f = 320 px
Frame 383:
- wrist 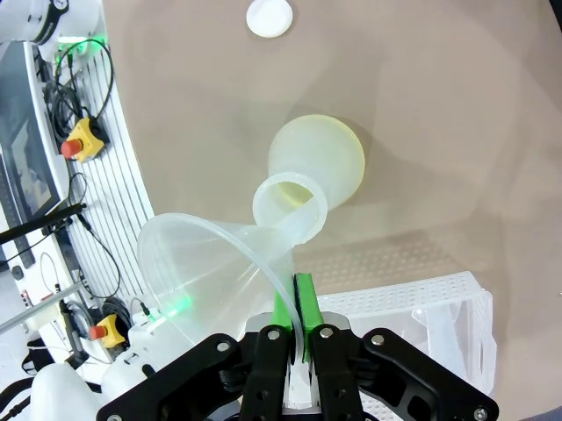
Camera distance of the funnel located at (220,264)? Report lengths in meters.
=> 0.172 m
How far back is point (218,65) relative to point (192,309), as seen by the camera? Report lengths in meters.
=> 0.194 m
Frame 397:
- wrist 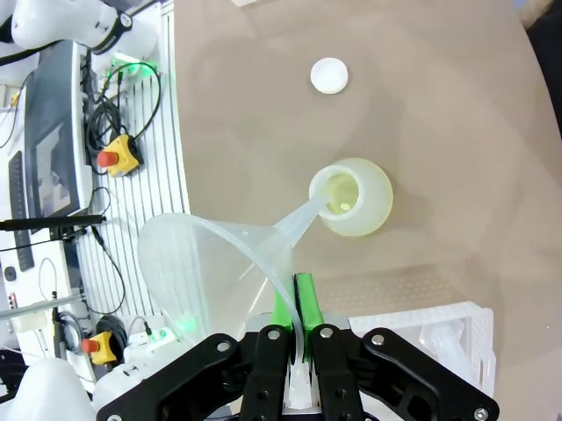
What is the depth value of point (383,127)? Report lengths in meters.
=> 0.409 m
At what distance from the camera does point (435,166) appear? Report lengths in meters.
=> 0.389 m
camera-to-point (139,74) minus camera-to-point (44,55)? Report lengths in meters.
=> -0.117 m
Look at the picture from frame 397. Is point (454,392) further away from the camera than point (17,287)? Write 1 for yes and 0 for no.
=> 0
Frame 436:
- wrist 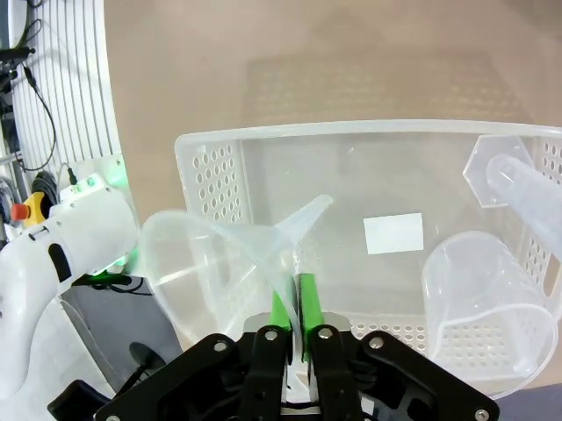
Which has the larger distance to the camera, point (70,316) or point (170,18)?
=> point (70,316)
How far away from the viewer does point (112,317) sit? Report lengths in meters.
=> 1.881 m
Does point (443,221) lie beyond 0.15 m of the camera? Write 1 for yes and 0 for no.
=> 1
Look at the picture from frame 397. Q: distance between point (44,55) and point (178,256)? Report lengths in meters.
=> 1.221 m
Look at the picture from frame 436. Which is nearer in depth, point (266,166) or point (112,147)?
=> point (266,166)
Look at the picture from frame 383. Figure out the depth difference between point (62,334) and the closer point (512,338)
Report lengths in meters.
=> 0.588 m
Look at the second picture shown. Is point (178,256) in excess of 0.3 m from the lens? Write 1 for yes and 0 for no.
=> 0
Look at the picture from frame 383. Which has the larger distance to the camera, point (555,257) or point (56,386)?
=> point (56,386)
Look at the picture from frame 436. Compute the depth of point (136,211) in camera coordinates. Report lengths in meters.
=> 0.341 m
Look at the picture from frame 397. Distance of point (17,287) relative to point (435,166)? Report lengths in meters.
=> 1.368 m
